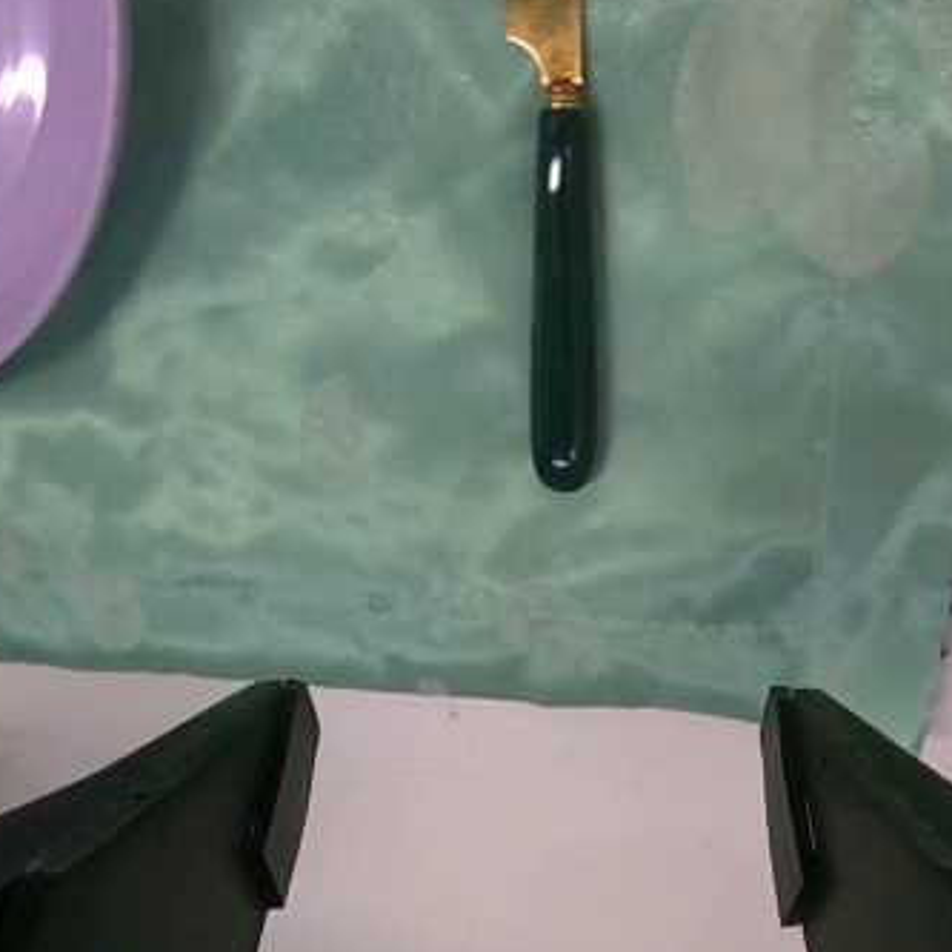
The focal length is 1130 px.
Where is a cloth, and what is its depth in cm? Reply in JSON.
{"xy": [250, 467], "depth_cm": 27.4}
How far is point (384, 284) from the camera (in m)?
0.25
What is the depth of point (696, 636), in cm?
26.6
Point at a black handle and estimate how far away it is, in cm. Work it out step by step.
Location: (561, 204)
Edges: (566, 110), (566, 490)
Apparent size = 490 − 110 = 380 px
Actual size ≈ 8.0 cm
Depth = focal length × actual size / apparent size = 1130 × 8.0 / 380 = 23.8 cm
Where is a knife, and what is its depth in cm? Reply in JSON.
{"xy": [541, 30], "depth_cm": 22.1}
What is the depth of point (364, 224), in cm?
24.5
